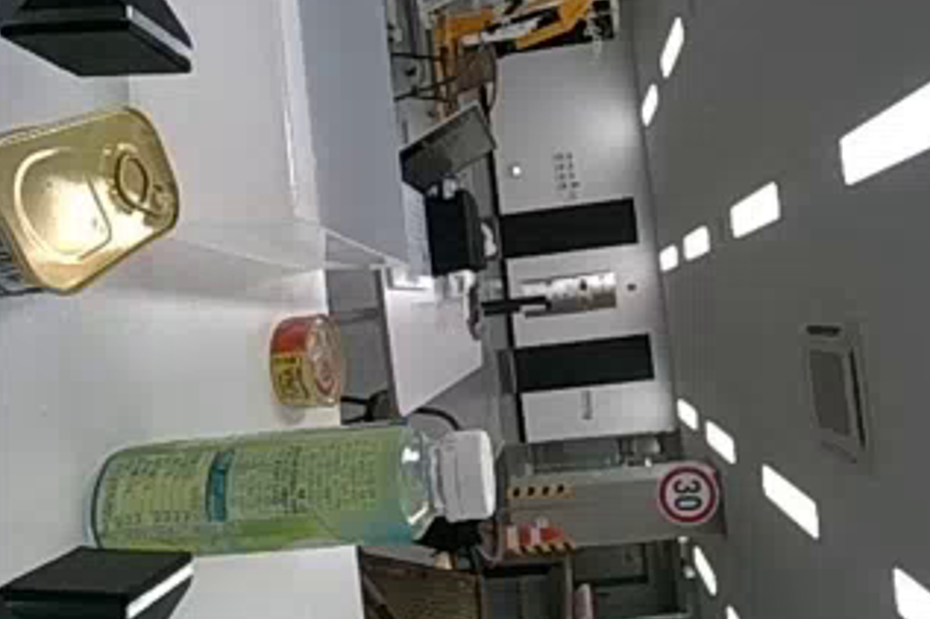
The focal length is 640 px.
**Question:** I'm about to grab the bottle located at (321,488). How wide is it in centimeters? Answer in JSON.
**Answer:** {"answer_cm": 5.0}

